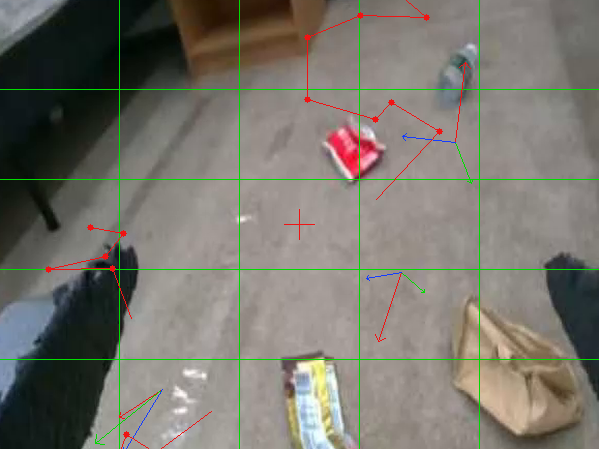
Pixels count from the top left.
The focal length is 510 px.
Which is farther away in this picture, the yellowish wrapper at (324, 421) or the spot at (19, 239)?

The spot at (19, 239).

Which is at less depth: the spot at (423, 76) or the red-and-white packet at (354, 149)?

The red-and-white packet at (354, 149).

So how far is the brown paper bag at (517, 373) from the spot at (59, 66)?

119.2cm.

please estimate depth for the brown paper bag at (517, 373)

56.9cm.

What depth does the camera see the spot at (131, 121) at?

160.8cm.

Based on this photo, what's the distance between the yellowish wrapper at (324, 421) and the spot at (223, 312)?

28.0cm.

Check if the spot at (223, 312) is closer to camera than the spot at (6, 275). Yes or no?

Yes.

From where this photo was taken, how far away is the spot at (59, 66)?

128.2cm.

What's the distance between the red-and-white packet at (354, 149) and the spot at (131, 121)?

84.3cm.

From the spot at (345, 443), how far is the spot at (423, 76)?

85.4cm.

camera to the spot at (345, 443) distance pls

60.2cm.

